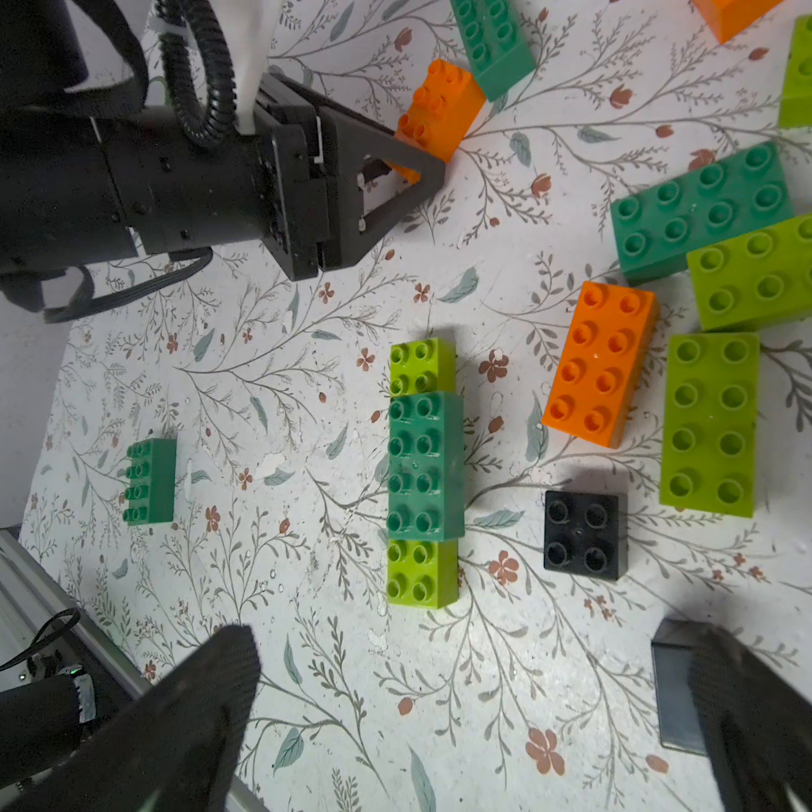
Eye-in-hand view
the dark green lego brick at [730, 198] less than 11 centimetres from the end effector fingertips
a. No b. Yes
a. No

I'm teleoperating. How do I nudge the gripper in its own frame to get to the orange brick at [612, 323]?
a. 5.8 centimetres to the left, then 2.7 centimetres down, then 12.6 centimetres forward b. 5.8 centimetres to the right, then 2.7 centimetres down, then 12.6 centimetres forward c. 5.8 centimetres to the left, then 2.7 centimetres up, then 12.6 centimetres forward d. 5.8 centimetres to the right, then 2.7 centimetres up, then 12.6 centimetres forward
d. 5.8 centimetres to the right, then 2.7 centimetres up, then 12.6 centimetres forward

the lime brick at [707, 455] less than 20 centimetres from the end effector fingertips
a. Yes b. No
a. Yes

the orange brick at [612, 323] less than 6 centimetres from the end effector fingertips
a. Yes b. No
b. No

